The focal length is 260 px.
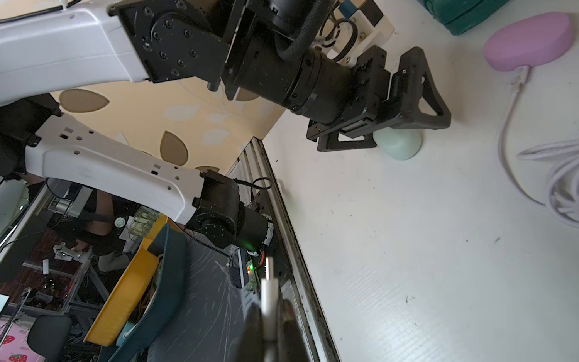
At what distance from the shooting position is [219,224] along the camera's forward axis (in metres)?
0.365

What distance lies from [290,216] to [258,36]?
0.901ft

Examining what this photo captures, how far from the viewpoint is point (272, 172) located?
1.762 feet

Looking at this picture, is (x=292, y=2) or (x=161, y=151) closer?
(x=292, y=2)

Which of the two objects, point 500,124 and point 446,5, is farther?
point 446,5

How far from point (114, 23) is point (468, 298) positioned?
0.343 meters

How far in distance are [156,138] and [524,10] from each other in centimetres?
66.7

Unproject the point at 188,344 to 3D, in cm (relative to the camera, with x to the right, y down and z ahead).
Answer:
(-19.9, 29.6, 49.9)

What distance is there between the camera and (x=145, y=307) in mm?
716

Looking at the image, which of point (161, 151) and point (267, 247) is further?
point (161, 151)

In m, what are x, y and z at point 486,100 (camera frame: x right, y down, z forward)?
(0.193, -0.075, 0.274)

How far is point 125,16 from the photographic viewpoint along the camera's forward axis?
186 mm

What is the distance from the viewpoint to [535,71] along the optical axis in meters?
0.253

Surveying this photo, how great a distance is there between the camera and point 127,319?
64.8 cm

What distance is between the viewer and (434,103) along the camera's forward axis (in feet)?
0.831

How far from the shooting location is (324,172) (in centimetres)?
41.0

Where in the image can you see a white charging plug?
(268,291)

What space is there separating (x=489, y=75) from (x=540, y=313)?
0.208 metres
